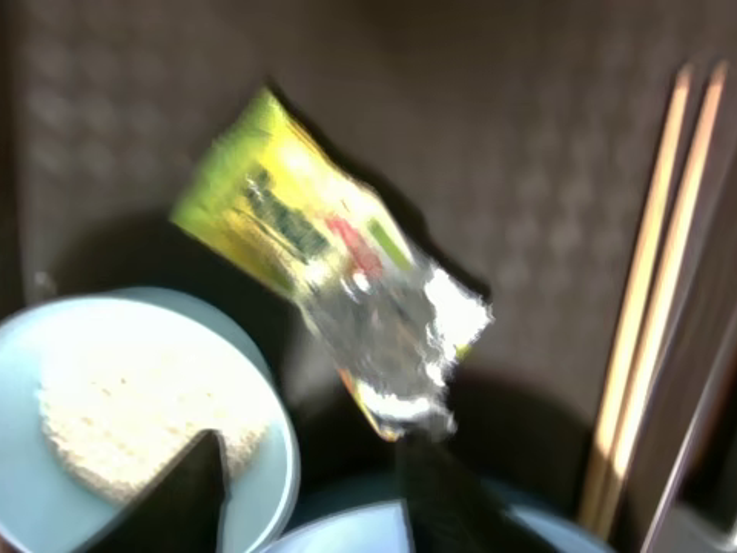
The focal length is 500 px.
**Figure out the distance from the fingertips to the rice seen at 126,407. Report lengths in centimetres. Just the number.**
13.5

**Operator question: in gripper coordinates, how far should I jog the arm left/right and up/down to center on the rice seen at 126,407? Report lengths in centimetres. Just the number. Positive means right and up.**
-7.6, -6.6

